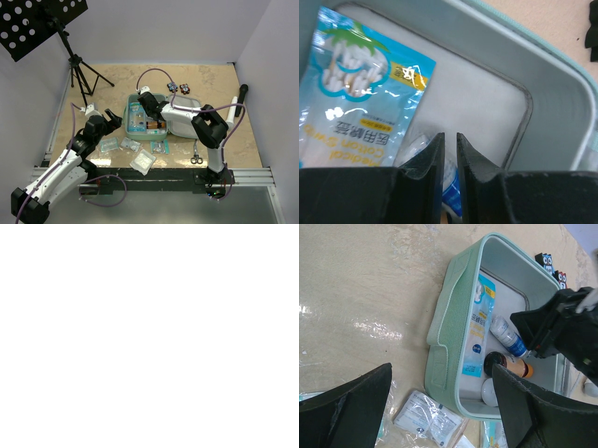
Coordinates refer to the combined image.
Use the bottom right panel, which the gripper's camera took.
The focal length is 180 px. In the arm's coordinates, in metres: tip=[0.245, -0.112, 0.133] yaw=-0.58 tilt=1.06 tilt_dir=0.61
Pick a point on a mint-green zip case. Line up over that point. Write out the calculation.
Mint-green zip case: at (448, 331)
Going straight down, the gripper lands at: (396, 362)
Error right in the picture ≈ 0.047 m
Error up in the picture ≈ 0.040 m
Picture right, in the arm's axes = (cos(yaw), sin(yaw)) = (cos(-0.58), sin(-0.58)) = (0.836, -0.548)
Picture up, in the arm's axes = (-sin(yaw), cos(yaw)) = (0.548, 0.836)
Move = error right · picture right + error up · picture up = 0.047 · (0.836, -0.548) + 0.040 · (0.548, 0.836) = (0.061, 0.008) m
New position = tip + move = (0.245, -0.112) + (0.061, 0.008) = (0.306, -0.104) m
Distance to move = √(0.061² + 0.008²) = 0.062 m
Lined up before the move (within 0.02 m)? 0.062 ≥ 0.02, so no
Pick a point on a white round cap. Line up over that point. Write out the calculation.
White round cap: at (489, 392)
Going straight down, the gripper lands at: (396, 362)
Error right in the picture ≈ 0.151 m
Error up in the picture ≈ -0.052 m
Picture right, in the arm's axes = (cos(yaw), sin(yaw)) = (cos(-0.58), sin(-0.58)) = (0.836, -0.548)
Picture up, in the arm's axes = (-sin(yaw), cos(yaw)) = (0.548, 0.836)
Move = error right · picture right + error up · picture up = 0.151 · (0.836, -0.548) + (-0.052) · (0.548, 0.836) = (0.098, -0.126) m
New position = tip + move = (0.245, -0.112) + (0.098, -0.126) = (0.343, -0.238) m
Distance to move = √(0.098² + (-0.126)²) = 0.160 m
Lined up before the move (within 0.02 m)? 0.160 ≥ 0.02, so no
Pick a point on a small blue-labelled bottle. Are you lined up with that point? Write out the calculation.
Small blue-labelled bottle: at (506, 334)
Going straight down, the gripper lands at: (396, 362)
Error right in the picture ≈ 0.188 m
Error up in the picture ≈ 0.049 m
Picture right, in the arm's axes = (cos(yaw), sin(yaw)) = (cos(-0.58), sin(-0.58)) = (0.836, -0.548)
Picture up, in the arm's axes = (-sin(yaw), cos(yaw)) = (0.548, 0.836)
Move = error right · picture right + error up · picture up = 0.188 · (0.836, -0.548) + 0.049 · (0.548, 0.836) = (0.184, -0.062) m
New position = tip + move = (0.245, -0.112) + (0.184, -0.062) = (0.429, -0.174) m
Distance to move = √(0.184² + (-0.062)²) = 0.194 m
Lined up (within 0.02 m)? 0.194 ≥ 0.02, so no
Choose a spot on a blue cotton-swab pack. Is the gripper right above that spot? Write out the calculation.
Blue cotton-swab pack: at (479, 327)
Going straight down, the gripper lands at: (396, 362)
Error right in the picture ≈ 0.132 m
Error up in the picture ≈ 0.058 m
Picture right, in the arm's axes = (cos(yaw), sin(yaw)) = (cos(-0.58), sin(-0.58)) = (0.836, -0.548)
Picture up, in the arm's axes = (-sin(yaw), cos(yaw)) = (0.548, 0.836)
Move = error right · picture right + error up · picture up = 0.132 · (0.836, -0.548) + 0.058 · (0.548, 0.836) = (0.142, -0.024) m
New position = tip + move = (0.245, -0.112) + (0.142, -0.024) = (0.387, -0.136) m
Distance to move = √(0.142² + (-0.024)²) = 0.144 m
Lined up (within 0.02 m)? 0.144 ≥ 0.02, so no
